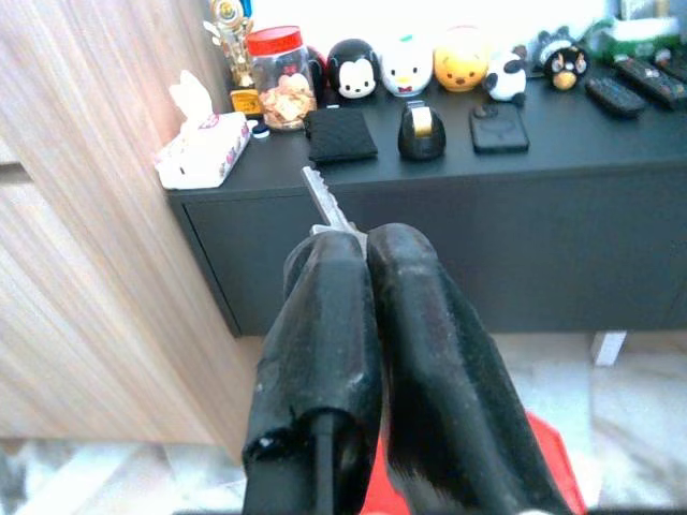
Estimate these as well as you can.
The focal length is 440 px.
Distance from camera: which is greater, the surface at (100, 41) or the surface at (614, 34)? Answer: The surface at (614, 34)
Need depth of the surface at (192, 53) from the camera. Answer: ~76.5 cm
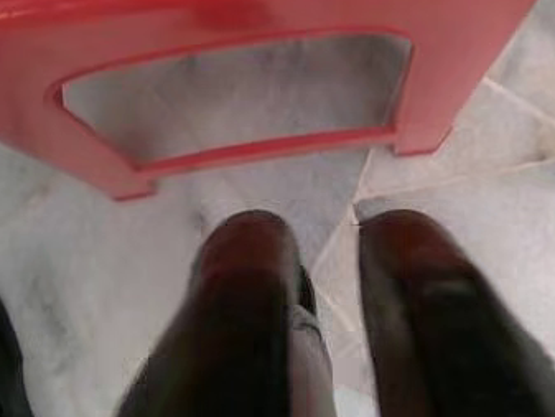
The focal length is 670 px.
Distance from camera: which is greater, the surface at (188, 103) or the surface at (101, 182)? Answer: The surface at (188, 103)
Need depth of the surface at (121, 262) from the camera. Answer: ~64.0 cm
